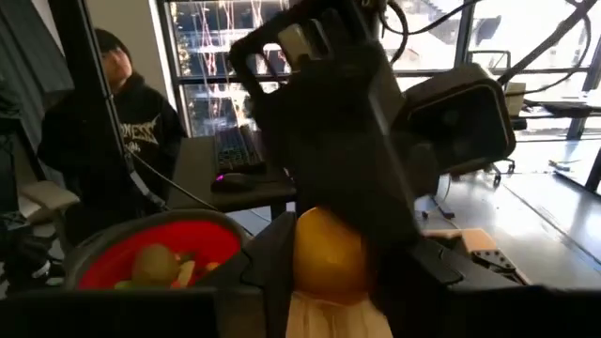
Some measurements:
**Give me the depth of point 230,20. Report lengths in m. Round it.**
approx. 3.30 metres

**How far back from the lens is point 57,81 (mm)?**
approx. 2405 millimetres

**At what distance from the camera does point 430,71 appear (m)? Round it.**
approx. 3.49 metres

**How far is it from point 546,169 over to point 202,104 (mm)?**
approx. 3833 millimetres

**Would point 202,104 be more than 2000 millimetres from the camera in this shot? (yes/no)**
yes

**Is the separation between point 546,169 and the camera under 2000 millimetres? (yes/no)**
no

